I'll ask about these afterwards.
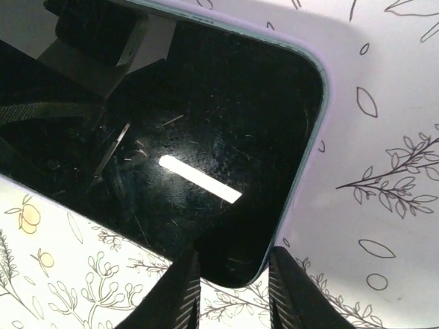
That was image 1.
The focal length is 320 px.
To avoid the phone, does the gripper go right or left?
right
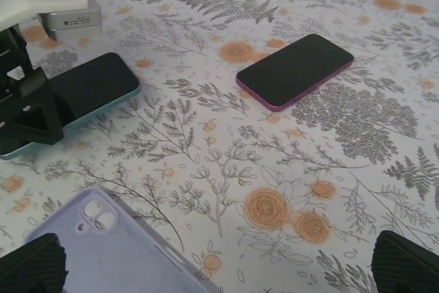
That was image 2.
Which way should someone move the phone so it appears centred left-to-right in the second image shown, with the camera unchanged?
left
